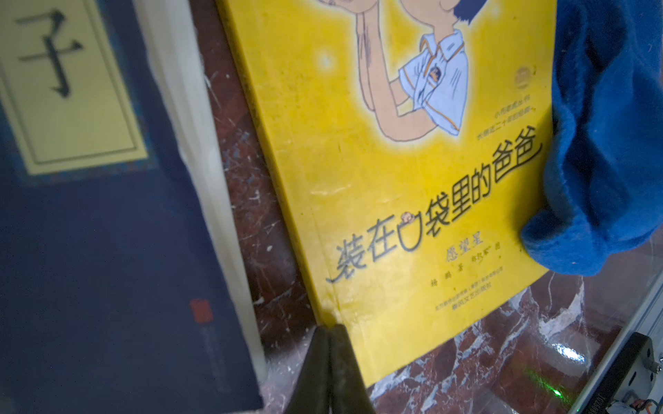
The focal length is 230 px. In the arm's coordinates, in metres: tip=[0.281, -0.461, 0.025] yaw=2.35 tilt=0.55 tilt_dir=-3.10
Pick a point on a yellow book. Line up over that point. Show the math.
Yellow book: at (357, 178)
Spot straight below the gripper: (328, 333)
Error right in the image ≈ 0.012 m
Error up in the image ≈ 0.062 m
Image right, in the arm's axes = (cos(yaw), sin(yaw)) = (cos(2.35), sin(2.35)) = (-0.703, 0.711)
Image up, in the arm's axes = (-sin(yaw), cos(yaw)) = (-0.711, -0.703)
Move = error right · image right + error up · image up = 0.012 · (-0.703, 0.711) + 0.062 · (-0.711, -0.703) = (-0.053, -0.035) m
Target = tip + move = (0.281, -0.461) + (-0.053, -0.035) = (0.228, -0.496) m
Length of the move = √((-0.053)² + (-0.035)²) = 0.064 m
Already lined up (within 0.02 m)? 0.064 ≥ 0.02, so no
